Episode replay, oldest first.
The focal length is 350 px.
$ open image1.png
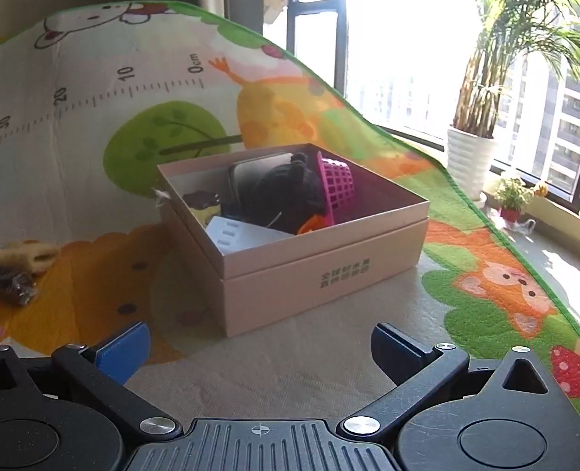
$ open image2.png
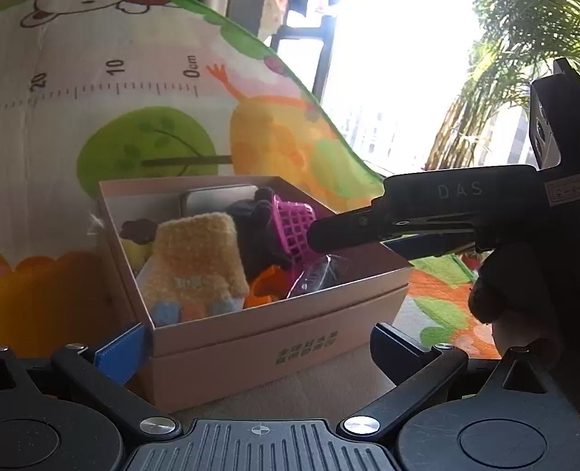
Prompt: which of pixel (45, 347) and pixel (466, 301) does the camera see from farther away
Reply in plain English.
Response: Between pixel (45, 347) and pixel (466, 301), the one lying at greater depth is pixel (466, 301).

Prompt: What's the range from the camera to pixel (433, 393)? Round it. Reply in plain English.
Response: In this image, the depth of pixel (433, 393) is roughly 0.07 m.

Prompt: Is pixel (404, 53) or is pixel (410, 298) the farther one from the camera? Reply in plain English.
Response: Of pixel (404, 53) and pixel (410, 298), the one with the larger depth is pixel (404, 53).

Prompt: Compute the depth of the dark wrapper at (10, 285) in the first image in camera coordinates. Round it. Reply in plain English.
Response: From the lens, the dark wrapper at (10, 285) in the first image is about 0.22 m away.

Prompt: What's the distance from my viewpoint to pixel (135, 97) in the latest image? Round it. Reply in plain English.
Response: From where the picture was taken, pixel (135, 97) in the latest image is about 0.34 m away.

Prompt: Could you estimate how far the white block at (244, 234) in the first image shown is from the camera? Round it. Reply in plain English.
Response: The camera is separated from the white block at (244, 234) in the first image shown by 0.27 m.

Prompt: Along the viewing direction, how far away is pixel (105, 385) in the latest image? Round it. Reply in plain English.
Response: In camera coordinates, pixel (105, 385) in the latest image has a depth of 0.07 m.

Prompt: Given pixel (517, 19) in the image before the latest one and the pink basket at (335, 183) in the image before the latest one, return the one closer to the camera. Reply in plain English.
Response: Of pixel (517, 19) in the image before the latest one and the pink basket at (335, 183) in the image before the latest one, nearest the camera position is the pink basket at (335, 183) in the image before the latest one.

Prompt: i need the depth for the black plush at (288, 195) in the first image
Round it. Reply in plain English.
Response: The distance from the camera to the black plush at (288, 195) in the first image is 0.30 m.

